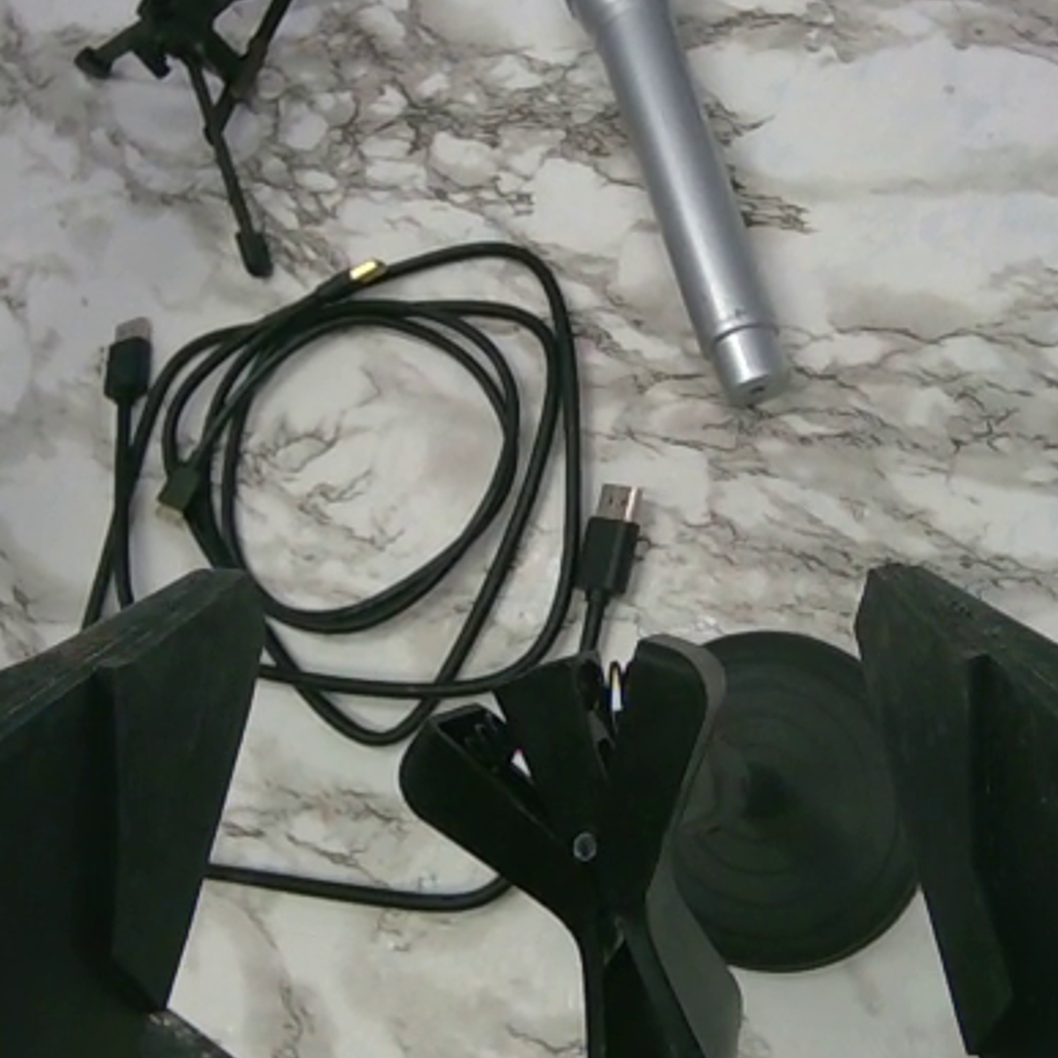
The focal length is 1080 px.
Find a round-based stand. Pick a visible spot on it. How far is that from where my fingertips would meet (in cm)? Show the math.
Where the fingertips would meet: at (556, 596), depth ≈ 14.9 cm
Round-based stand: at (791, 851), depth ≈ 34.4 cm
Ahead = object depth − fingertip depth = 34.4 − 14.9 = 19.5 cm
Right of the fingertips ≈ 6.7 cm
Down from the fingertips ≈ 10.8 cm
Straight-line distance = √(ahead² + right² + down²) = √(19.5² + 6.7² + 10.8²) = 23.3 cm
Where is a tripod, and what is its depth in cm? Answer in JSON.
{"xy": [170, 31], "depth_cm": 50.4}
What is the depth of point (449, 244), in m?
0.48
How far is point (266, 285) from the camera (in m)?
0.50
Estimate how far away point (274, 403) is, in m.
0.48
